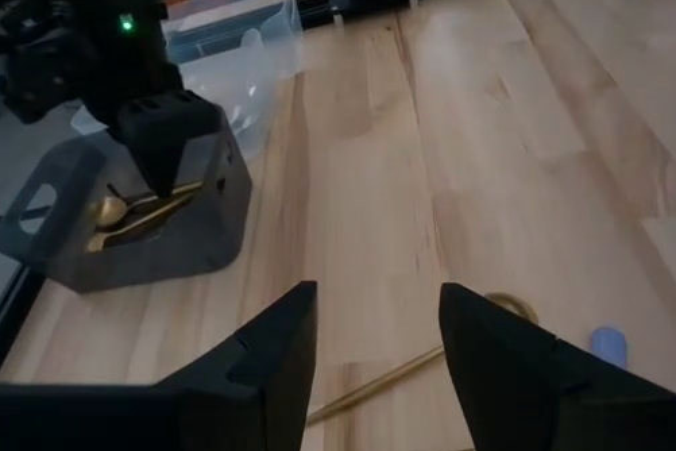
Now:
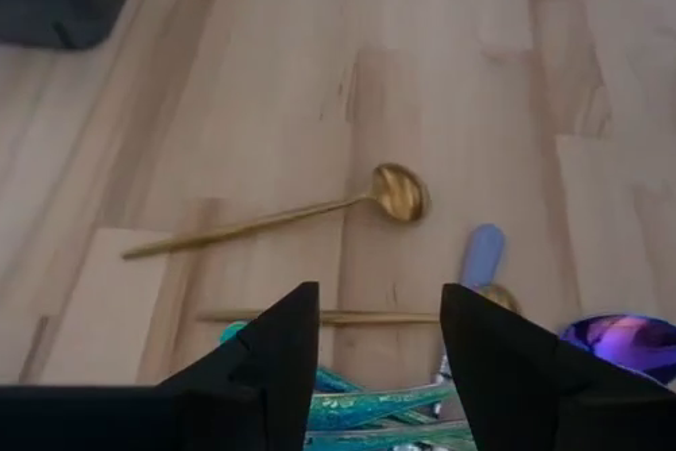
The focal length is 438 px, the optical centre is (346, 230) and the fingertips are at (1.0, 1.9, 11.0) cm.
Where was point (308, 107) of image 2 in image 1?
[404, 263]
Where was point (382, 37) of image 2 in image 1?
[448, 180]
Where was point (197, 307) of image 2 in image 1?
out of view
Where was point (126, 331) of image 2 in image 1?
out of view
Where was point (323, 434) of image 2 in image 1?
out of view
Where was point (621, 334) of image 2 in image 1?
out of view
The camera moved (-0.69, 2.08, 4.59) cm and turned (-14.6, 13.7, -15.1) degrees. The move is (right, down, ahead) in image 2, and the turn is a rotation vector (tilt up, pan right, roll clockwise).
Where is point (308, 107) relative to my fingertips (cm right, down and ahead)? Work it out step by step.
Match in image 1: (404, 263)
Lens distortion: small
Without the rotation = (404, 263) rotated by (14.6, -13.7, 15.1) degrees = (304, 152)
Shift in y = 152 - 107 = 45 px
Pixels from centre = 152 - 230 = -78 px
Depth = (focal length · move down - pixels from centre · move ahead) / shift = (438 · 2.08 - (-78) · 4.59) / 45 = (911.04 - (-358.02)) / 45 = 1269.06 / 45 = 28.2 cm
Right of the camera = (x - centre x) · depth / focal length = (308 - 346) · 28.2 / 438 = -2.4 cm
Down from the camera = (y - centre y) · depth / focal length = (107 - 230) · 28.2 / 438 = -7.9 cm
From the fingertips = (right, down, depth) - fingertips = (-2.4, -7.9, 28.2) - (1.0, 1.9, 11.0) = (-3.4, -9.8, 17.2) cm
Would the fingertips close on that exact spot? no
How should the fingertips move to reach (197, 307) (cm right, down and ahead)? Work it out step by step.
Match in image 1: out of view, so can't triangulate
Estimated depth ≈ 22.6 cm
Right of the camera = (x - centre x) · depth / focal length = (197 - 346) · 22.6 / 438 = -7.7 cm
Down from the camera = (y - centre y) · depth / focal length = (307 - 230) · 22.6 / 438 = 4.0 cm
From the fingertips = (right, down, depth) - fingertips = (-7.7, 4.0, 22.6) - (1.0, 1.9, 11.0) = (-8.7, 2.1, 11.6) cm
Would the fingertips close on that exact spot? no
